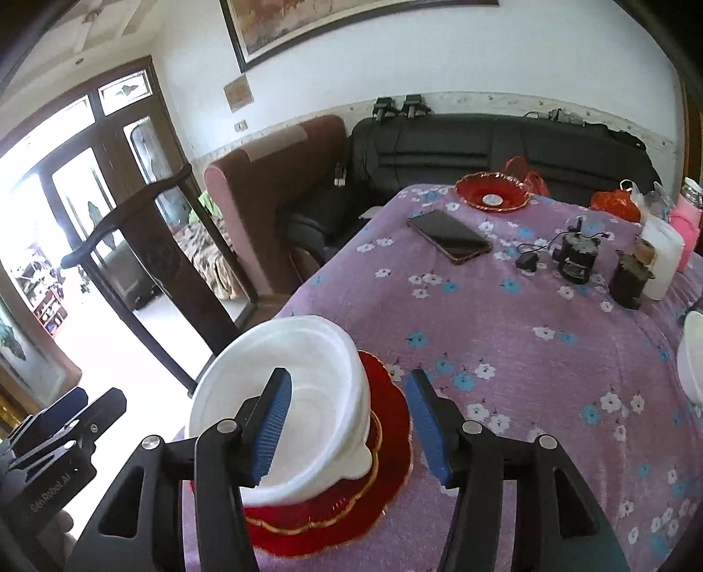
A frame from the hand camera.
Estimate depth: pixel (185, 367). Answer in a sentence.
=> The z-distance from the camera to pixel (185, 367) is 57.1 in.
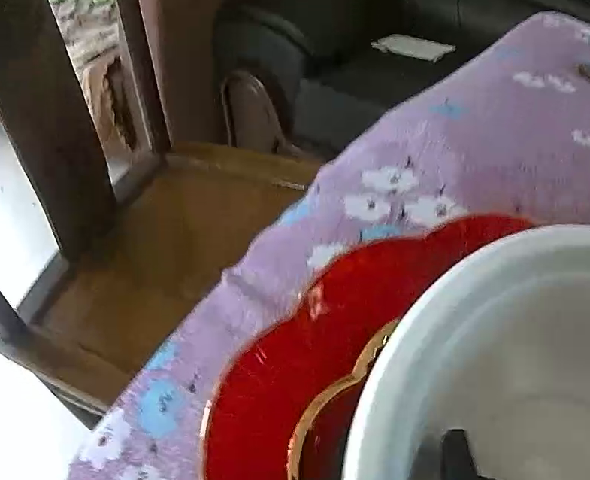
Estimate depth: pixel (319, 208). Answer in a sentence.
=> The z-distance from the camera to pixel (319, 208) is 8.4 in.
